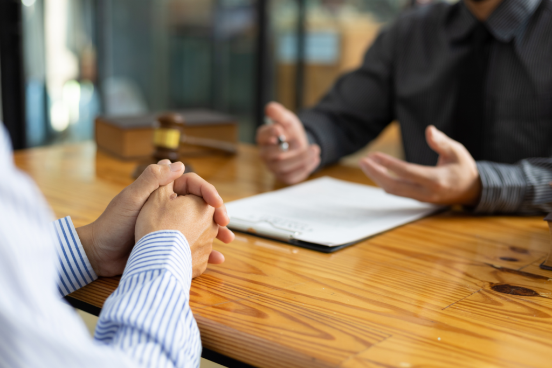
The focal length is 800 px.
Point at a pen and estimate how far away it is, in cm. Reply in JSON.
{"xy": [280, 138], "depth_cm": 121.4}
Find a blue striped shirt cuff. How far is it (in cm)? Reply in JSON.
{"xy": [70, 258], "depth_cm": 82.9}
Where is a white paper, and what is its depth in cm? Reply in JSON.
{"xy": [325, 211], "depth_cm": 103.9}
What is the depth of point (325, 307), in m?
0.791
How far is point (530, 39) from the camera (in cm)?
128.1
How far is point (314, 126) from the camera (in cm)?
133.9
